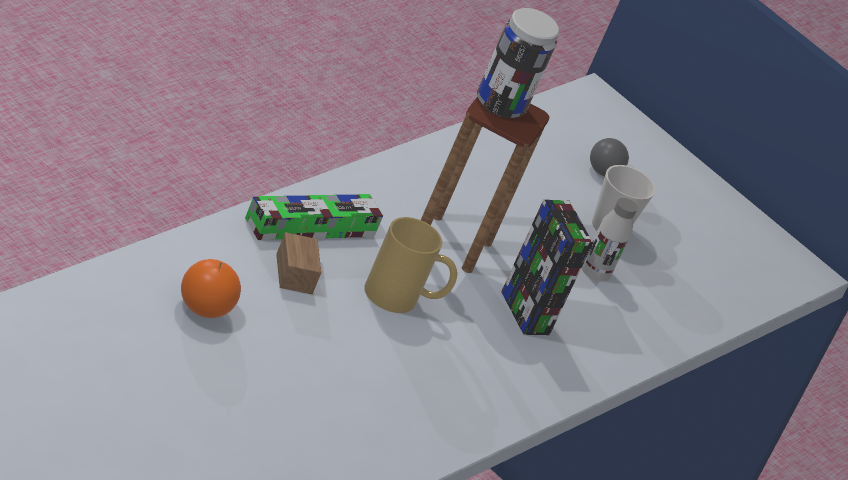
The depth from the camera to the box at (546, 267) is 4.73 m.
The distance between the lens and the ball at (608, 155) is 5.11 m.
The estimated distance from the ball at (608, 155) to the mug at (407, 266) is 0.55 m.
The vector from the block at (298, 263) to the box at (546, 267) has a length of 0.34 m.
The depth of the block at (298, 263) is 4.66 m.
